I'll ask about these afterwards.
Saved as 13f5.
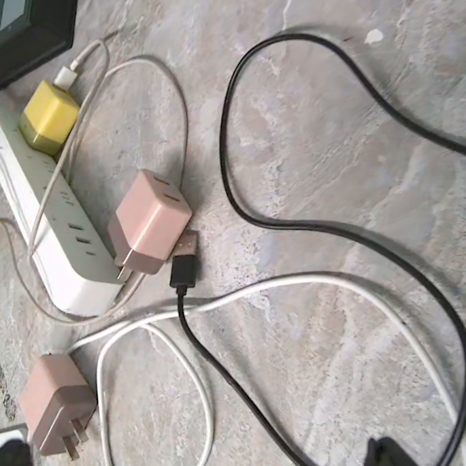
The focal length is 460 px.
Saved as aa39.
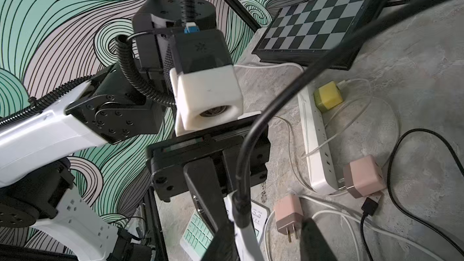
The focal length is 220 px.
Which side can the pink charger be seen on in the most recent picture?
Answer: right
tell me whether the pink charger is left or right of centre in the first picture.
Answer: left
